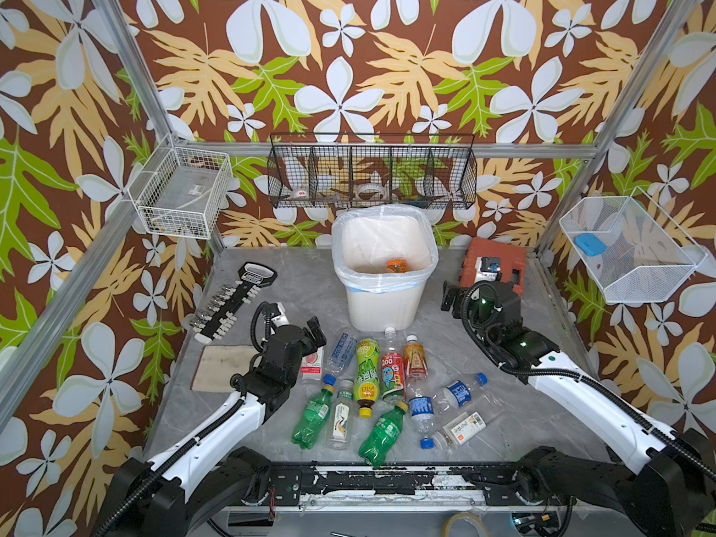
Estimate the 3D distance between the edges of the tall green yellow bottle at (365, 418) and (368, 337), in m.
0.208
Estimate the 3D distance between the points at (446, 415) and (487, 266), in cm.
40.6
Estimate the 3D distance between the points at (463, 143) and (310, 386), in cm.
79.5
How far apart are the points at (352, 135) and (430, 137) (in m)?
0.215
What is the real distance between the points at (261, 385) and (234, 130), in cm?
69.6
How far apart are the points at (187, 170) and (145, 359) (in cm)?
51.7
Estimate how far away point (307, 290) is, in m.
1.119
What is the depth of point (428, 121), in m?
0.895
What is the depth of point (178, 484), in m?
0.423
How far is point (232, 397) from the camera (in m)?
0.565
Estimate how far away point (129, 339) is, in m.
0.789
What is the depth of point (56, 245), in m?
0.591
